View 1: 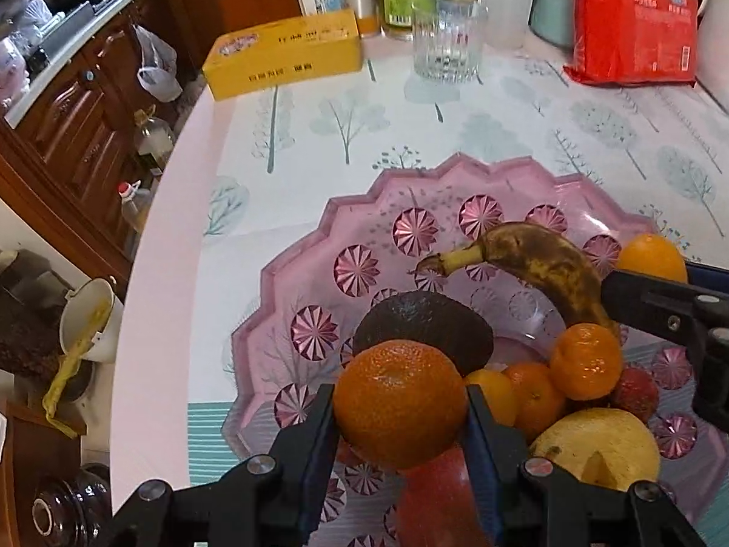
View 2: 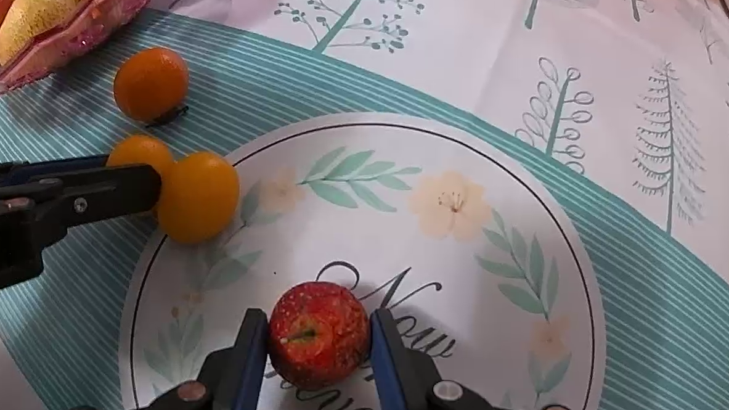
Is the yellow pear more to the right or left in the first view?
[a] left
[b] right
b
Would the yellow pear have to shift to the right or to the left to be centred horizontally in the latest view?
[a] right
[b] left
a
